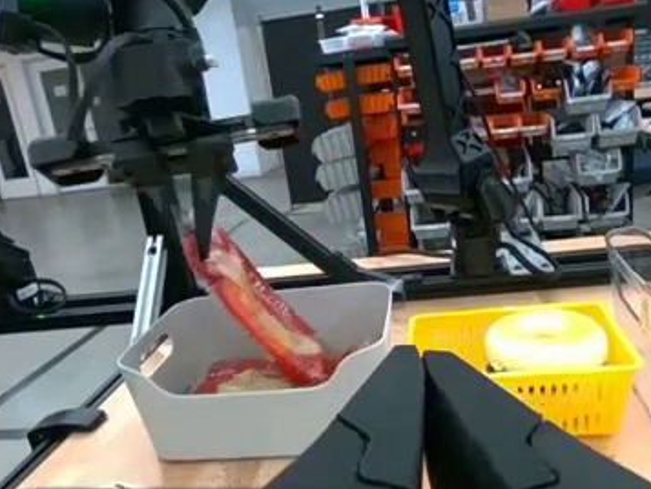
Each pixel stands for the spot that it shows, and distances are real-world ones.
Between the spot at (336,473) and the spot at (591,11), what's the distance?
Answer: 2272 millimetres
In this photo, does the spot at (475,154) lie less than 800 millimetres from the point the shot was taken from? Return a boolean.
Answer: true
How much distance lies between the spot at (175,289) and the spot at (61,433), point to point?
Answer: 240 millimetres
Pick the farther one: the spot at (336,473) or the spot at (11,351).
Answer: the spot at (11,351)
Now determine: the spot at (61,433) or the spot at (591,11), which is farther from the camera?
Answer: the spot at (591,11)
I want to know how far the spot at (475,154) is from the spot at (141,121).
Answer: 352 millimetres
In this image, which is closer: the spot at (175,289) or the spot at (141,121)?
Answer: the spot at (141,121)
